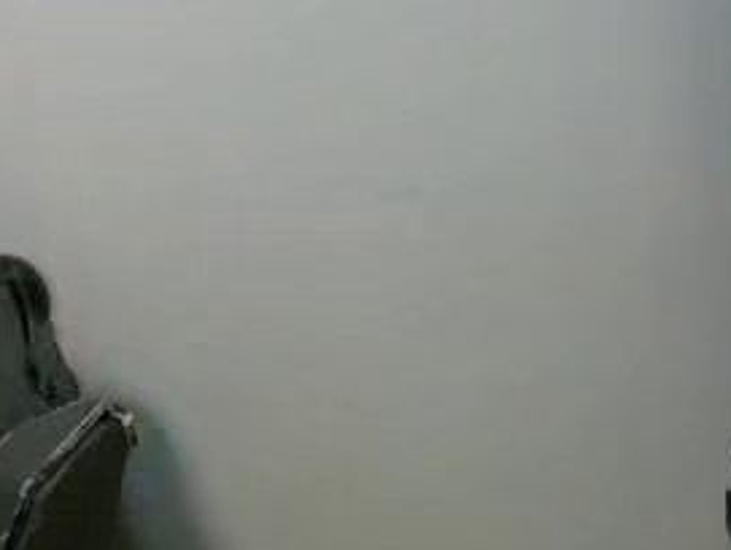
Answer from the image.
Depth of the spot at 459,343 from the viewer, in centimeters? Looks like 61 cm.
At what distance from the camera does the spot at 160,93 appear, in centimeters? It's 54 cm away.
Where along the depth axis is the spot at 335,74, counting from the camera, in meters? Around 0.54 m.
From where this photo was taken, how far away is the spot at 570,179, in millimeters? Looks like 556 mm.
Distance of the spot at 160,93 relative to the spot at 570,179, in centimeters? I'd say 21 cm.
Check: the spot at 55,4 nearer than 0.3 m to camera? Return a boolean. false
